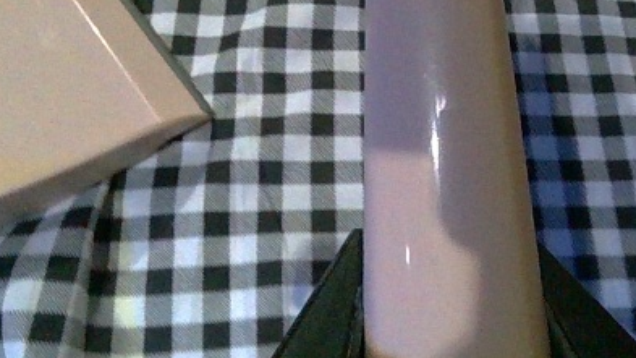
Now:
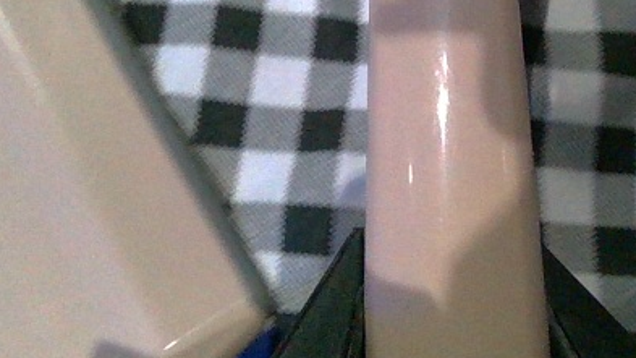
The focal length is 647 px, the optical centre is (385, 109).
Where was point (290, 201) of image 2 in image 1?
[218, 76]
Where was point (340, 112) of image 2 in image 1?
[240, 37]
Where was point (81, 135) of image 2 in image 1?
[117, 52]
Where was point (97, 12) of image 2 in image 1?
[121, 1]
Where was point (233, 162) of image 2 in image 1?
[190, 62]
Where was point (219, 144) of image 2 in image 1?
[183, 54]
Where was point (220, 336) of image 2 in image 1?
[188, 129]
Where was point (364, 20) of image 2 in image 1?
out of view
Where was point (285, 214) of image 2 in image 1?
[216, 81]
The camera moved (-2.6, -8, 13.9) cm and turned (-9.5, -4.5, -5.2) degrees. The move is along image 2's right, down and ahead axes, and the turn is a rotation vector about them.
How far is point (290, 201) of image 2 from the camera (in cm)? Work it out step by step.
Same point in image 1: (218, 76)
Lens distortion: small
With the camera's turn undone = (218, 76) rotated by (9.5, 4.5, 5.2) degrees = (276, -45)
Disparity in y = -45 - 201 = -246 px
Pixels from centre = -45 - 109 = -154 px
Depth = (focal length × move down - pixels from centre × move ahead) / disparity = (647 × (-8) - (-154) × 13.9) / (-246) = (-5176 - (-2140.6)) / (-246) = -3035.4 / (-246) = 12.3 cm
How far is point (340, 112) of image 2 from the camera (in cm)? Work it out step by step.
Same point in image 1: (240, 37)
Lens distortion: small
With the camera's turn undone = (240, 37) rotated by (9.5, 4.5, 5.2) degrees = (301, -84)
Disparity in y = -84 - 112 = -196 px
Pixels from centre = -84 - 109 = -193 px
Depth = (focal length × move down - pixels from centre × move ahead) / disparity = (647 × (-8) - (-193) × 13.9) / (-196) = (-5176 - (-2682.7)) / (-196) = -2493.3 / (-196) = 12.7 cm
